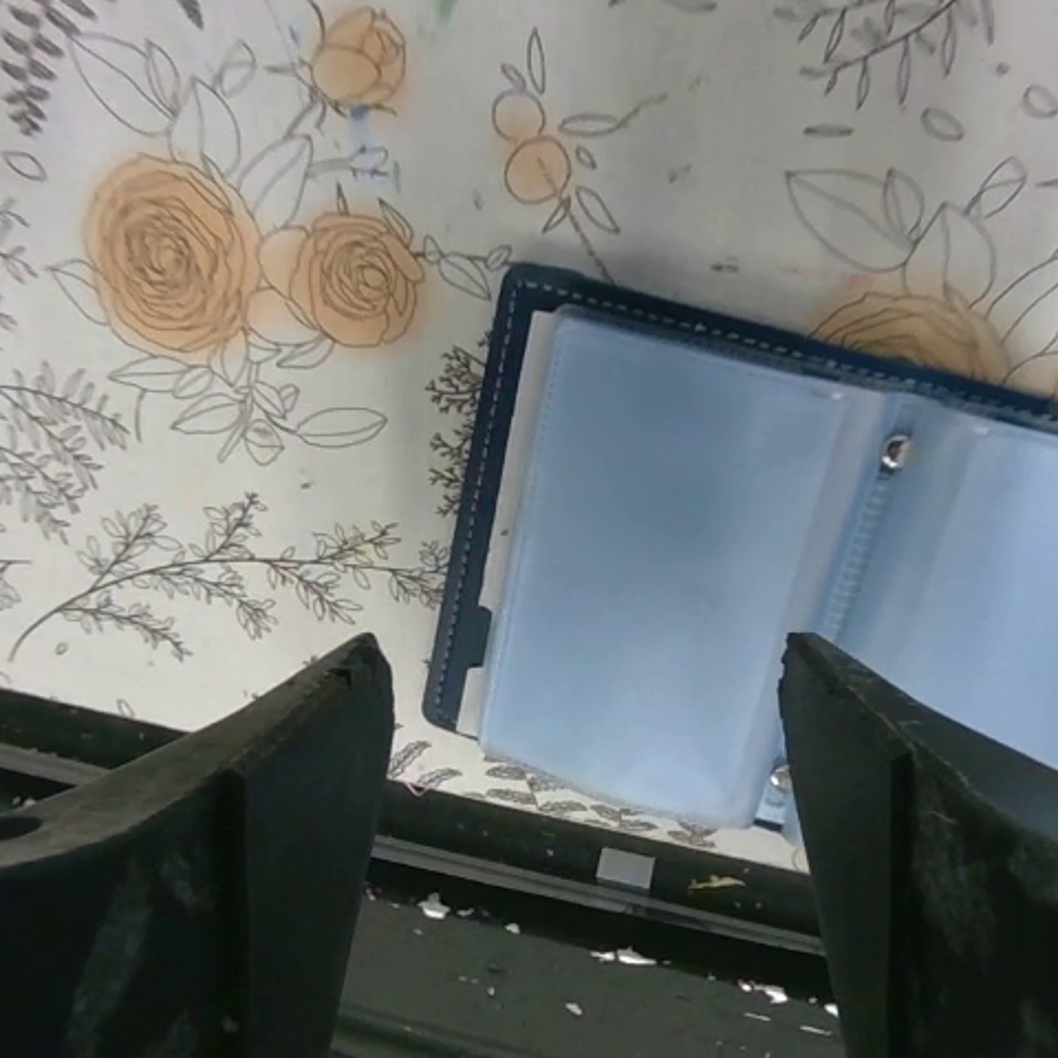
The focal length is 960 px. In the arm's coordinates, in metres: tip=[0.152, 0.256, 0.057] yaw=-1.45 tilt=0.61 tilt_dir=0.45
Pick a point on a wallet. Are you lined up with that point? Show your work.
Wallet: at (748, 486)
Where the gripper would land if it went straight down: (631, 577)
Gap right in the picture ≈ 0.022 m
Gap up in the picture ≈ 0.020 m
Picture right, in the arm's axes = (cos(yaw), sin(yaw)) = (cos(-1.45), sin(-1.45)) = (0.121, -0.993)
Picture up, in the arm's axes = (-sin(yaw), cos(yaw)) = (0.993, 0.121)
Move = gap right × picture right + gap up × picture up = 0.022 × (0.121, -0.993) + 0.020 × (0.993, 0.121) = (0.023, -0.019) m
Target = tip + move = (0.152, 0.256) + (0.023, -0.019) = (0.175, 0.237) m
Length of the move = √(0.023² + (-0.019)²) = 0.030 m
Lined up (within 0.02 m)? 0.030 ≥ 0.02, so no
